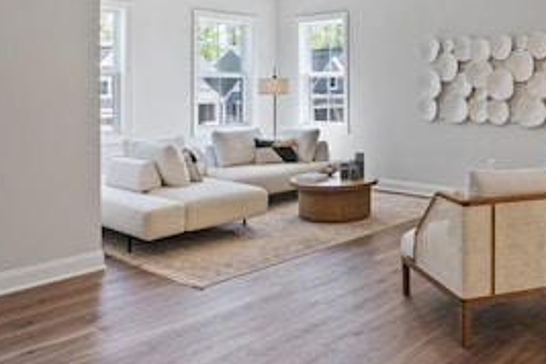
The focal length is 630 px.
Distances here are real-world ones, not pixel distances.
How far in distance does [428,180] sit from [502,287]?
3.73m

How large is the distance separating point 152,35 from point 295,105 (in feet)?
6.80

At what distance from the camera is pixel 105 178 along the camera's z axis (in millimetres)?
6023

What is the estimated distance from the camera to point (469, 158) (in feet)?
21.2

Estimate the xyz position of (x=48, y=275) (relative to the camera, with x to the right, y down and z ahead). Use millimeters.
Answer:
(-1388, 564, 4542)

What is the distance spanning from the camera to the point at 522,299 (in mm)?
3624

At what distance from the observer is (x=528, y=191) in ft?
10.9

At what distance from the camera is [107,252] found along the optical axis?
5.27 m

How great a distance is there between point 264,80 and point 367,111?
130 cm

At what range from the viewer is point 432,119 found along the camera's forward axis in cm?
673

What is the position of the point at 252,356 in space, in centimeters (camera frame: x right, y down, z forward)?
(-7, 84, 330)

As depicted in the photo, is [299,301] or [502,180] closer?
[502,180]

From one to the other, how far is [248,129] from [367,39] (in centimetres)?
175

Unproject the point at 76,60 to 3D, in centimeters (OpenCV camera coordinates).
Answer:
(-127, -84, 451)

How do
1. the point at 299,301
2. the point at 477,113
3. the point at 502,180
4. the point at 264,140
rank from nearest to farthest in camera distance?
the point at 502,180, the point at 299,301, the point at 477,113, the point at 264,140

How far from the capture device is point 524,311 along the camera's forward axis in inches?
144

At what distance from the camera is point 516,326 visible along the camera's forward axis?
3456 millimetres

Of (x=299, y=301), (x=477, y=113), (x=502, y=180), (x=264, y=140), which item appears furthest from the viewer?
(x=264, y=140)

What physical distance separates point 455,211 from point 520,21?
3.32 meters

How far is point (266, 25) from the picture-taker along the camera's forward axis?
832 centimetres

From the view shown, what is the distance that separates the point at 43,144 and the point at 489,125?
4.09 metres

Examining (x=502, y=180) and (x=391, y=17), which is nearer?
(x=502, y=180)

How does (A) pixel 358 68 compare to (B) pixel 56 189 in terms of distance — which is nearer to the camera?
(B) pixel 56 189
